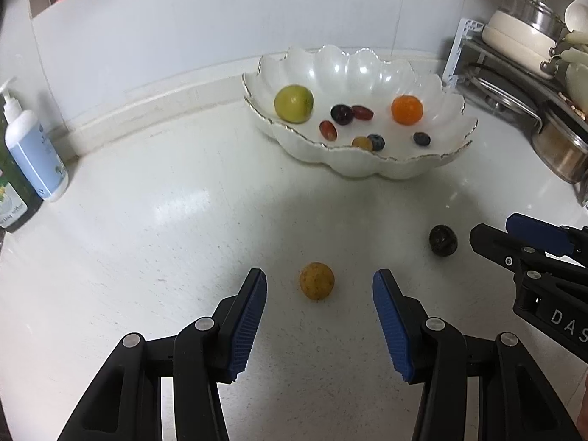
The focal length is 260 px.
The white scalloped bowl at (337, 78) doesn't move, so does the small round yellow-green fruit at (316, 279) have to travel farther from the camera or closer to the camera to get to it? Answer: farther
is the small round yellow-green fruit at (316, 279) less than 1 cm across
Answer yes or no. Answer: no
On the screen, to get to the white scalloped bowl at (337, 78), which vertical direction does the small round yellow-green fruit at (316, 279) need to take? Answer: up
